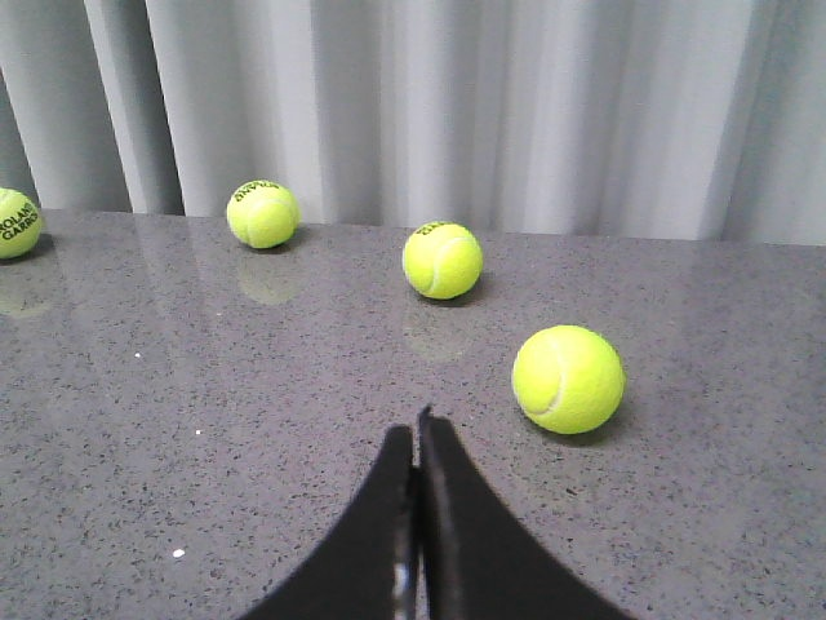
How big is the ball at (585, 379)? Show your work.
Actual span ≈ 6.6 cm
Opposite edges: (513, 379), (625, 379)
Span in pixels = 625 − 513 = 112 px
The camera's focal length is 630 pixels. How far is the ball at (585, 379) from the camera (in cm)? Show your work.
Distance from the camera = focal length × actual span / span in pixels = 630 × 6.6 / 112 = 37.1 cm
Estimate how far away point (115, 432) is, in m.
0.402
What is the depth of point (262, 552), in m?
0.319
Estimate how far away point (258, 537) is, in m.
0.327
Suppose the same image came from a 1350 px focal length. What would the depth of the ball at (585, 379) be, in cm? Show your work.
Distance from the camera = focal length × actual span / span in pixels = 1350 × 6.6 / 112 = 79.6 cm
